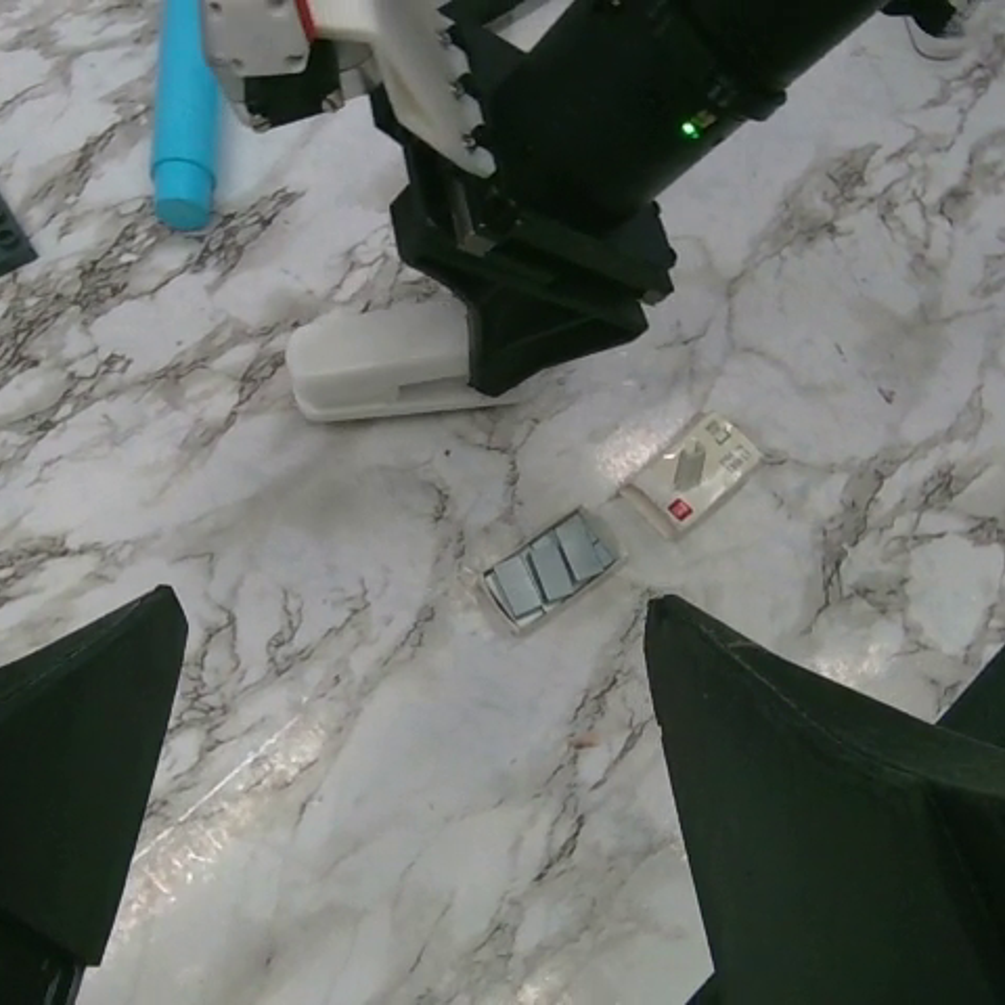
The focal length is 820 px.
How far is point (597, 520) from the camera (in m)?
0.357
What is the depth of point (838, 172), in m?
0.429
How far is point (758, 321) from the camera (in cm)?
39.6
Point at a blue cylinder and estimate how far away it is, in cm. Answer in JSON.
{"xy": [185, 84], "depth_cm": 39.3}
